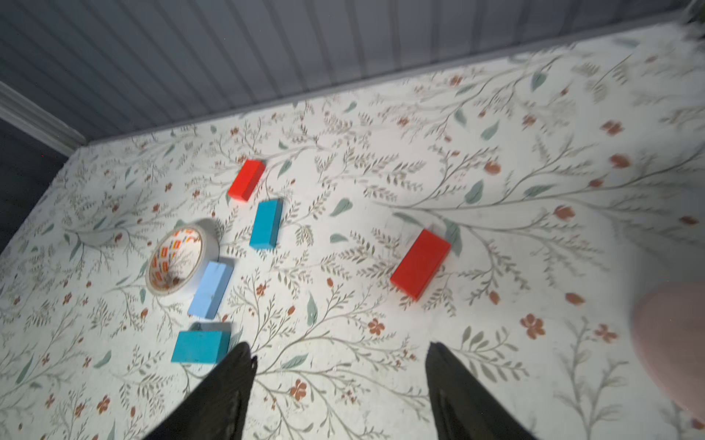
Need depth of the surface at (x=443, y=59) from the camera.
The camera is 15.3 inches from the surface at (x=443, y=59).
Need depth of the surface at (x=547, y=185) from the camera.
The camera is 9.8 inches from the surface at (x=547, y=185).
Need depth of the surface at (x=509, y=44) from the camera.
The camera is 14.2 inches from the surface at (x=509, y=44).
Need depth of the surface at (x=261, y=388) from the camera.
The camera is 9.5 inches from the surface at (x=261, y=388).
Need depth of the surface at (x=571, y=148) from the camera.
The camera is 10.1 inches from the surface at (x=571, y=148).
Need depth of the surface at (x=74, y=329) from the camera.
The camera is 13.7 inches from the surface at (x=74, y=329).
